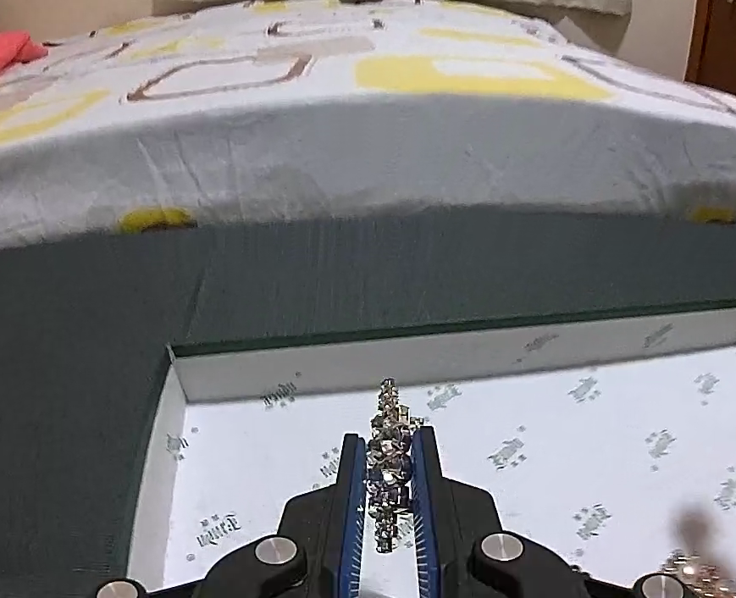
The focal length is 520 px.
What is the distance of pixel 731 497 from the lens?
18.1cm

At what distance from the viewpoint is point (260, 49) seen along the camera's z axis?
2.396 ft

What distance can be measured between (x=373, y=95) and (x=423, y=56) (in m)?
0.214

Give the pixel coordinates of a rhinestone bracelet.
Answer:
[394,461]

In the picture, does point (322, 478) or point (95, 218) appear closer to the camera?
point (322, 478)

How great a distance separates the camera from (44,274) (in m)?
0.375

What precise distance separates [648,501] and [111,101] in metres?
0.634

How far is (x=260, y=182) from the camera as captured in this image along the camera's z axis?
446mm

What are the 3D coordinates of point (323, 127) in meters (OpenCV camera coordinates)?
(-0.040, -0.149, 0.435)

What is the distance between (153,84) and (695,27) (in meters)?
2.100

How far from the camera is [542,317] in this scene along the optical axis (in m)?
0.240

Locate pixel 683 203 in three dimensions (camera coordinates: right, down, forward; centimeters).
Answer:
(32.5, -10.2, 46.1)

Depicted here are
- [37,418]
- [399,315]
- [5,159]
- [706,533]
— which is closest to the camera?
[706,533]

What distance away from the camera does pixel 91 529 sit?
0.611 feet

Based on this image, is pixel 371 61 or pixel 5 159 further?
pixel 371 61

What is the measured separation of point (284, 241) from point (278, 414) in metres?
0.201

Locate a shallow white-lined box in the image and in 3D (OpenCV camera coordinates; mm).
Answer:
(231, 384), at (-64, 40, 236)

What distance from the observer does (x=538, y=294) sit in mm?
338

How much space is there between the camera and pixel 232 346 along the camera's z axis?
0.229 metres

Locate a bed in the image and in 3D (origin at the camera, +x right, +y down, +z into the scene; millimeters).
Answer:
(299,118), at (-61, -158, 433)
